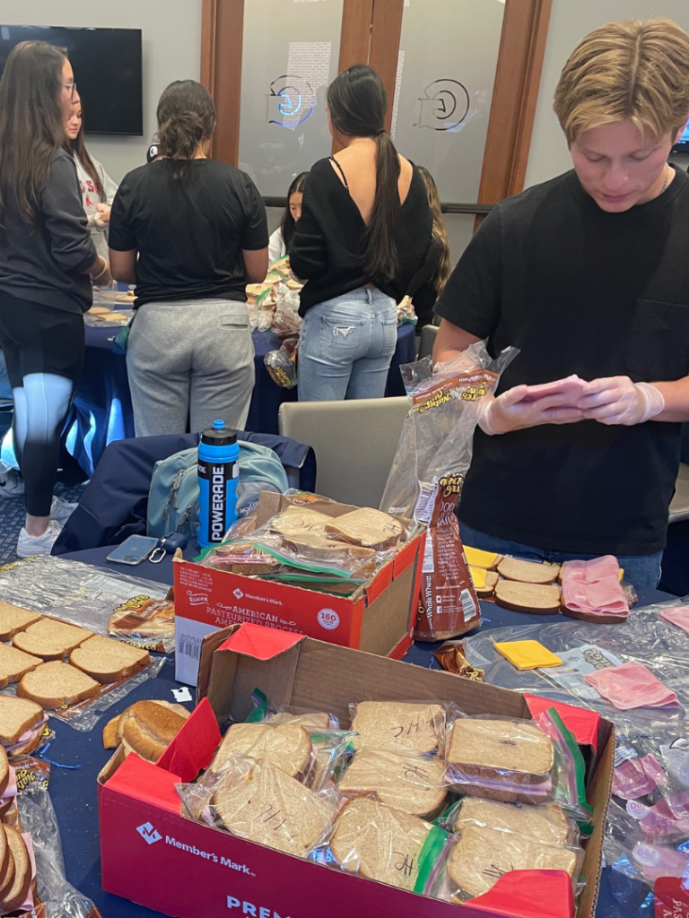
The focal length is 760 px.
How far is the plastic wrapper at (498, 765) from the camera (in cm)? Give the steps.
Edges: (445, 759), (553, 759)
True size ~ 11.2 cm
Apparent size = 553 - 445 = 108 px
Depth = focal length * true size / apparent size = 760 * 11.2 / 108 = 78.8 cm
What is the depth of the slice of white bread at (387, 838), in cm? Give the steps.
Edges: (334, 826), (420, 852)
True size ~ 8.4 cm
Apparent size = sqrt((420 - 334)**2 + (852 - 826)**2) = 90 px
Depth = focal length * true size / apparent size = 760 * 8.4 / 90 = 70.9 cm
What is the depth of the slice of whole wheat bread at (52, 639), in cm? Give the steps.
Edges: (12, 641), (93, 633)
True size ~ 12.3 cm
Apparent size = sqrt((93 - 12)**2 + (641 - 633)**2) = 81 px
Depth = focal length * true size / apparent size = 760 * 12.3 / 81 = 115.4 cm
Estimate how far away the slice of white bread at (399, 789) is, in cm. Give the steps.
Edges: (349, 764), (446, 795)
True size ~ 10.7 cm
Apparent size = sqrt((446 - 349)**2 + (795 - 764)**2) = 102 px
Depth = focal length * true size / apparent size = 760 * 10.7 / 102 = 79.7 cm
